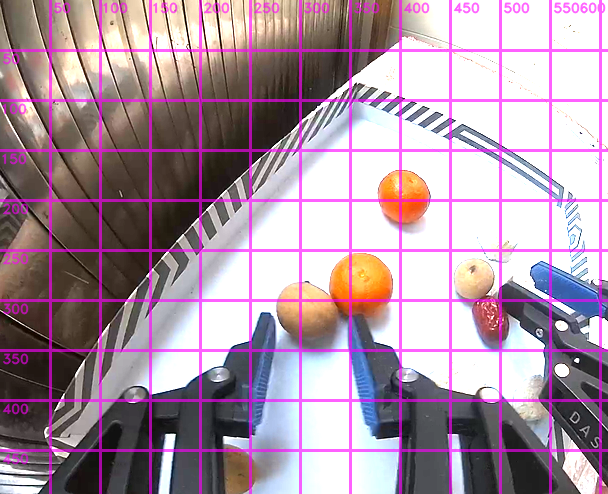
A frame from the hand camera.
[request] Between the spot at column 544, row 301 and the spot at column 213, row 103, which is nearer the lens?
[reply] The spot at column 544, row 301
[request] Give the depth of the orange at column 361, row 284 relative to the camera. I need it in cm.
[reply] 12.3 cm
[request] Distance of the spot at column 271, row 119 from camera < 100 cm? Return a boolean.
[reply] True
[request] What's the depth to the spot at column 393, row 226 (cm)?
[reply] 17.3 cm
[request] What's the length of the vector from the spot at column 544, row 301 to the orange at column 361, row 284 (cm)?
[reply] 9.8 cm
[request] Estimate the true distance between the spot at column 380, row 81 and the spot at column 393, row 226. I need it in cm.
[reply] 23.5 cm
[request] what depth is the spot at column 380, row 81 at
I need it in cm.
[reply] 30.1 cm
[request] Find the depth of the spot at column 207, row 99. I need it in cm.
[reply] 26.2 cm
